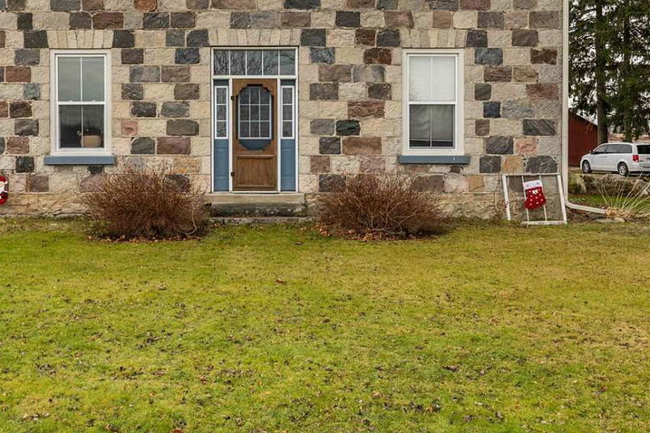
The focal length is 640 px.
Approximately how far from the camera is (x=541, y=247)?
10293 mm

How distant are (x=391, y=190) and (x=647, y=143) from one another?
2126cm

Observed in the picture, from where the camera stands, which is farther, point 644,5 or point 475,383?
point 644,5

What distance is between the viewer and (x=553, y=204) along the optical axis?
12809mm

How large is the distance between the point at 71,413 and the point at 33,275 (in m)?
4.01

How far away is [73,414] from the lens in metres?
3.87

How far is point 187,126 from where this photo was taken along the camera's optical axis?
37.9ft

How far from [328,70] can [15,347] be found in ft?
27.3

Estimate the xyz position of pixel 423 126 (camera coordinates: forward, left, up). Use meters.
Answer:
(12.49, -1.79, 1.76)

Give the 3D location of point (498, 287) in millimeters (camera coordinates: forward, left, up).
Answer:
(7683, -1848, -741)

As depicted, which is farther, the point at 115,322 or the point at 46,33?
the point at 46,33

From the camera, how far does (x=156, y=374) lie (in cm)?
458

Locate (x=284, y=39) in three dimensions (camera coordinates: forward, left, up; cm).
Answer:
(1166, 79, 331)

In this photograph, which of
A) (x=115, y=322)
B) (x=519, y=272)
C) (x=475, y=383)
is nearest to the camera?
(x=475, y=383)

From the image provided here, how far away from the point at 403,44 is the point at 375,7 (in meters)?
0.87

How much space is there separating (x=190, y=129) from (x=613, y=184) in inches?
433

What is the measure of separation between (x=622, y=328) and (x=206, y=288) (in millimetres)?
3984

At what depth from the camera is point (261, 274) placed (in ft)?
25.8

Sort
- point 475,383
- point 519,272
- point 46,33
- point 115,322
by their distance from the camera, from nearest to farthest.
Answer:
point 475,383, point 115,322, point 519,272, point 46,33

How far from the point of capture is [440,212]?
476 inches

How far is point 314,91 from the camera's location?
11.9 m

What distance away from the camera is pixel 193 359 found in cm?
493

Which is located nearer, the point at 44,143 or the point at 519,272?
the point at 519,272
